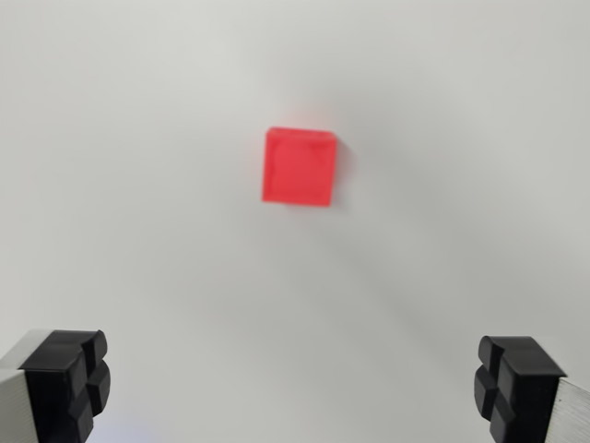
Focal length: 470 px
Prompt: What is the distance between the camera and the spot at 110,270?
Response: Estimated at 0.436 m.

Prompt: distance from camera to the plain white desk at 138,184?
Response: Approximately 0.414 m.

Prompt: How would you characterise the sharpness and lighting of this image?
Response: The image is somewhat soft in focus, with diffuse lighting and faint shadows.

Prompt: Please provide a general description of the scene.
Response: A single red, box-like object rests on a plain, pale surface, slightly above the centre of the view. Two dark gripper fingers are visible at the lower left and lower right edges, with open space between them.

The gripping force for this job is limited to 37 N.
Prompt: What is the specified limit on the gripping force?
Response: 37 N

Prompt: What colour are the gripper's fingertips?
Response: Black

